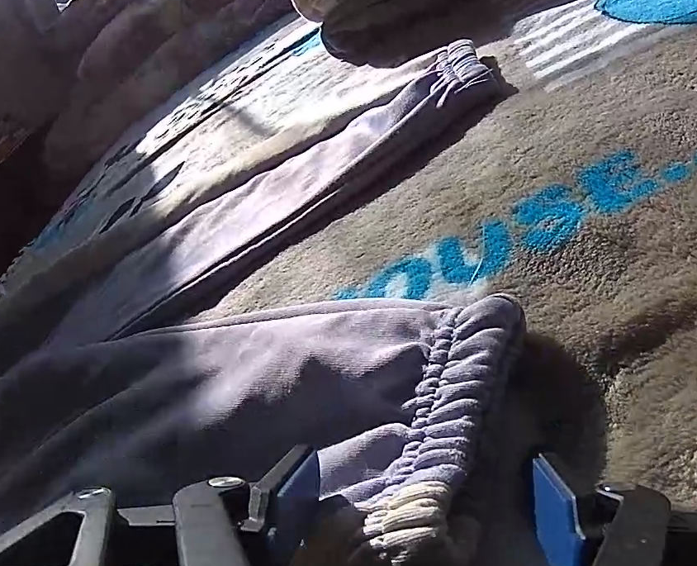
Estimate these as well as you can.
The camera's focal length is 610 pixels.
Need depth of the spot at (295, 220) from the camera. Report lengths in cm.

31.9

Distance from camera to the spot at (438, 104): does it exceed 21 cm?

yes

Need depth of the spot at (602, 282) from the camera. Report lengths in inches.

6.7

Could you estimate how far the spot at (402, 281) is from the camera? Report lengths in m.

0.229

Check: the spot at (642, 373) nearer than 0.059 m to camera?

no

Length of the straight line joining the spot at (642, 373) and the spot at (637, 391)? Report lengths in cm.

0.6

